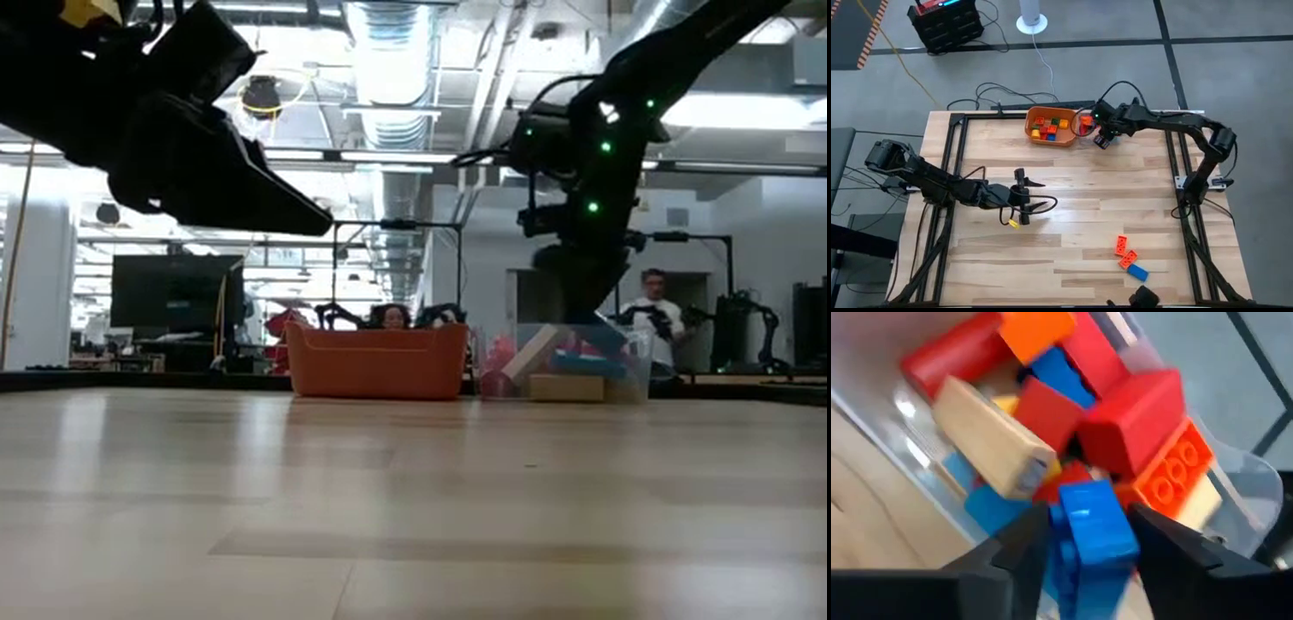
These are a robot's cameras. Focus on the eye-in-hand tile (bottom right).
Input: How far is the blue block @ (1097, 530) from the end of the gripper fingers, in inches?
Output: 0.7 in
